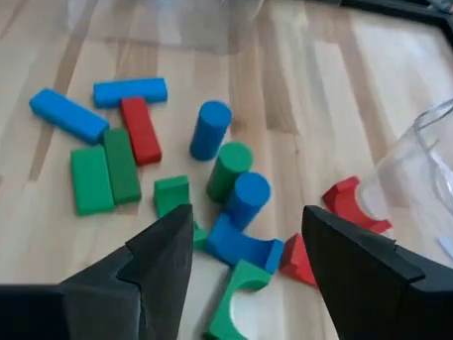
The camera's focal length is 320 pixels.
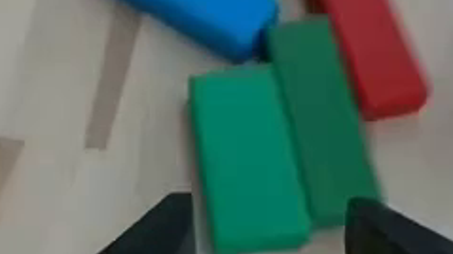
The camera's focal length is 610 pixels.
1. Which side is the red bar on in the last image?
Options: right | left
right
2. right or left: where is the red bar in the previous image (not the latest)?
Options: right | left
left
